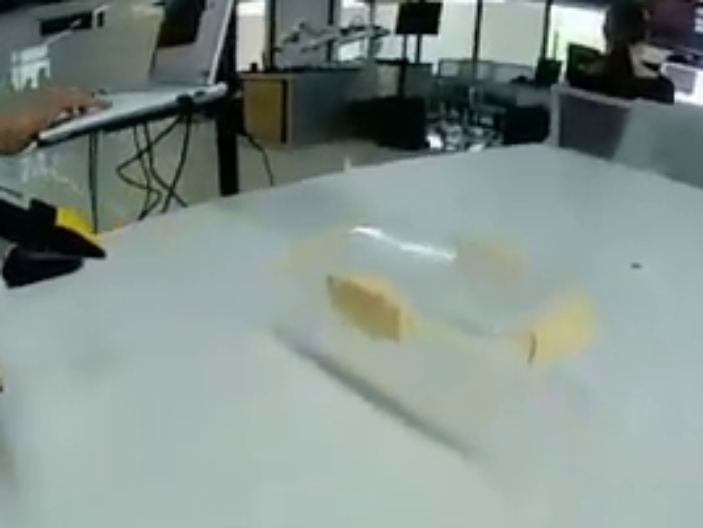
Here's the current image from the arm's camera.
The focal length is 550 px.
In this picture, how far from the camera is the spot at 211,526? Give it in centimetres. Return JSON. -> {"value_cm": 23.4}
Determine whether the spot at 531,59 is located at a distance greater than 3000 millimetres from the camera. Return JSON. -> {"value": true}
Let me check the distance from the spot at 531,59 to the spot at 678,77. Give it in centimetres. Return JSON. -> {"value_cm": 268.8}
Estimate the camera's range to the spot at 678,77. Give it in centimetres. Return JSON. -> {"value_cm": 263.9}
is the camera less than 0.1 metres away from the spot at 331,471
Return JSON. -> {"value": false}
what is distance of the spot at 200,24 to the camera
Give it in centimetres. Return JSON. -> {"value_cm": 76.8}
